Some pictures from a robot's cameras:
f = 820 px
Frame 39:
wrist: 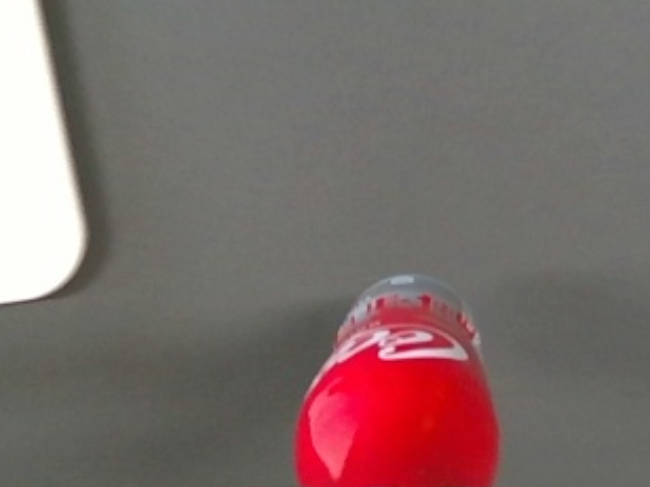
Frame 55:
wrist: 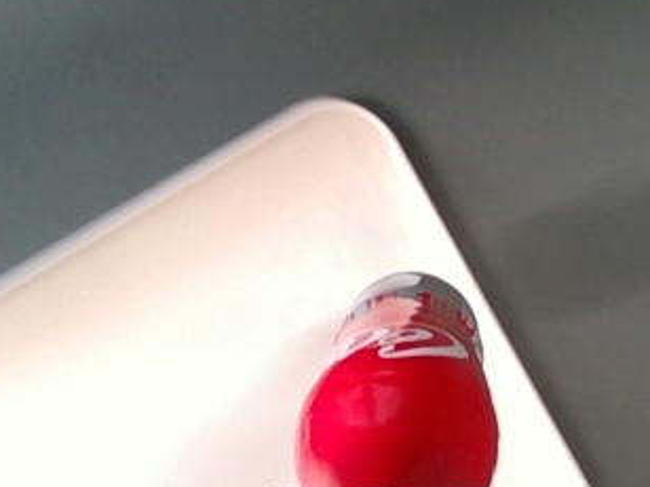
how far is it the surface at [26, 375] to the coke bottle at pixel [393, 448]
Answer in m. 0.330
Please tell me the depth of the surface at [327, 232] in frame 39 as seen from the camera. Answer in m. 0.408
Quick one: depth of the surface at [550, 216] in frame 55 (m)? 0.381
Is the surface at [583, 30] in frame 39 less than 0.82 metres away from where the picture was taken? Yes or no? Yes
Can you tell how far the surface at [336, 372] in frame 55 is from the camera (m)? 0.189
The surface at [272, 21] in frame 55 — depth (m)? 0.393
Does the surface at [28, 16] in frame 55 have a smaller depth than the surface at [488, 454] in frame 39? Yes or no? No
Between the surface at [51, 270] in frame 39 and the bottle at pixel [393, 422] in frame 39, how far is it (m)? 0.292
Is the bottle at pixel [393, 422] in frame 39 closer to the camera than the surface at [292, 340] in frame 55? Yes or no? Yes
